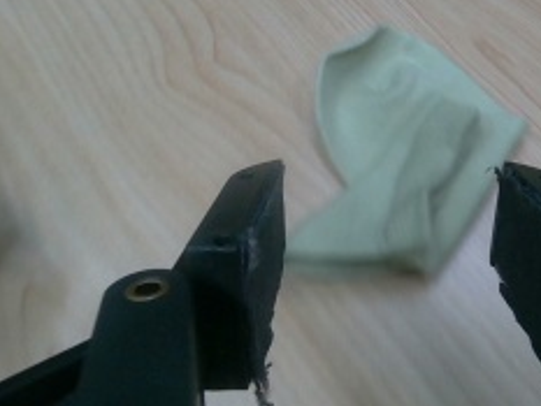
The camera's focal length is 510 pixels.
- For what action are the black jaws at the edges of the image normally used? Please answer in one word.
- Gripping
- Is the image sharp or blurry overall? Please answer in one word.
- Blurry
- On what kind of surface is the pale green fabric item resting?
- A light wood-grain surface
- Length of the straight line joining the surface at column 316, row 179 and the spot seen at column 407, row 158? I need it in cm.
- 3.9 cm
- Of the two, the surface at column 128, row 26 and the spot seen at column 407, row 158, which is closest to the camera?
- The spot seen at column 407, row 158
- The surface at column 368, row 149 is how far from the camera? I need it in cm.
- 21.3 cm
